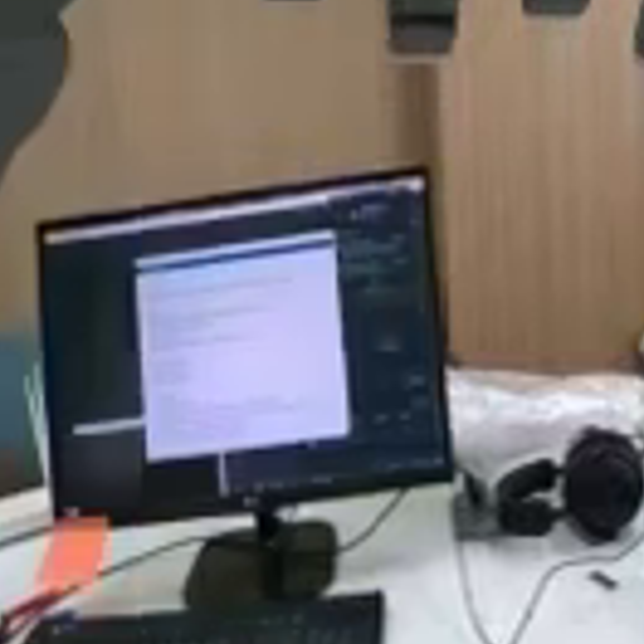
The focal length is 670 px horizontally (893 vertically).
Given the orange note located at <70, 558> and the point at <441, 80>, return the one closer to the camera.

orange note located at <70, 558>

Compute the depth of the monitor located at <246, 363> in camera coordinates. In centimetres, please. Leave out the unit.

93.0

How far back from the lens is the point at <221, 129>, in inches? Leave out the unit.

102.4

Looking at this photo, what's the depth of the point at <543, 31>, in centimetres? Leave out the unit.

243.4

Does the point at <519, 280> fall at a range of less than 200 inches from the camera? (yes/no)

yes

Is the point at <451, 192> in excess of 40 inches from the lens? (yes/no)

yes

